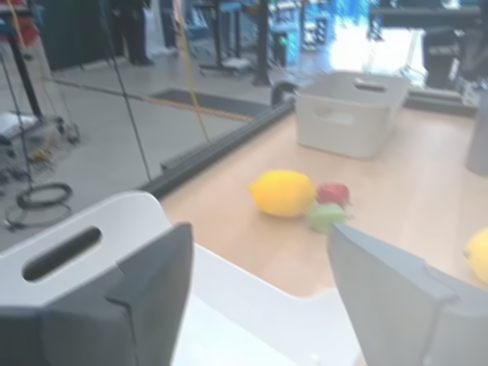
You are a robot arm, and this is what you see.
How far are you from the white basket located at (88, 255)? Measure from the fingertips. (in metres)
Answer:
0.179 m
